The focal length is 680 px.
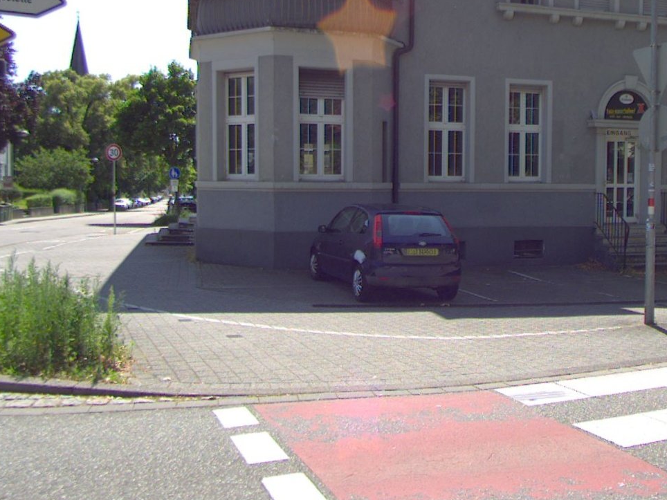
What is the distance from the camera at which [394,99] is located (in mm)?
14828

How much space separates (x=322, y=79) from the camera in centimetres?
1399

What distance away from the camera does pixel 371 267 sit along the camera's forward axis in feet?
33.2

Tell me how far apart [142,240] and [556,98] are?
449 inches

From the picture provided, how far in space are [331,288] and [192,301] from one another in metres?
2.56

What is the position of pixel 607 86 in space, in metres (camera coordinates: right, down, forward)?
(6.68, -3.81, 15.99)

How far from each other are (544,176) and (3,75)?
40.3 meters

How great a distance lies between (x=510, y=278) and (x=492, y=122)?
4049 mm

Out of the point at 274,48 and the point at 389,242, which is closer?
the point at 389,242

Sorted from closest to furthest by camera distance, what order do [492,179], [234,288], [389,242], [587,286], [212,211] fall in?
[389,242] < [234,288] < [587,286] < [212,211] < [492,179]

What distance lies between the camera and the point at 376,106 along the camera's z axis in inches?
567

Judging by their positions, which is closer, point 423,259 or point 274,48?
point 423,259

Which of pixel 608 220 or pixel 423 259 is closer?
pixel 423 259

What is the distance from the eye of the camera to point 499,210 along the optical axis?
15.6 meters

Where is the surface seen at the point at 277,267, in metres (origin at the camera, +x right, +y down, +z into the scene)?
(-1.07, 0.32, 13.38)

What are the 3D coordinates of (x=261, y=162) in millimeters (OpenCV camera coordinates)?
(-1412, -1677, 13707)

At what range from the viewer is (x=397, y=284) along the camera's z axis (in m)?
11.9

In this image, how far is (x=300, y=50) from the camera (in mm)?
13597

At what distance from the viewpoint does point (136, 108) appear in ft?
128

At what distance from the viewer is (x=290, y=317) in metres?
8.33

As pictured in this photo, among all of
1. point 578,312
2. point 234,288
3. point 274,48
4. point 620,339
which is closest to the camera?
point 620,339

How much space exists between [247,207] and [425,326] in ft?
22.1

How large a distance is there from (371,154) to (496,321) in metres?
6.58
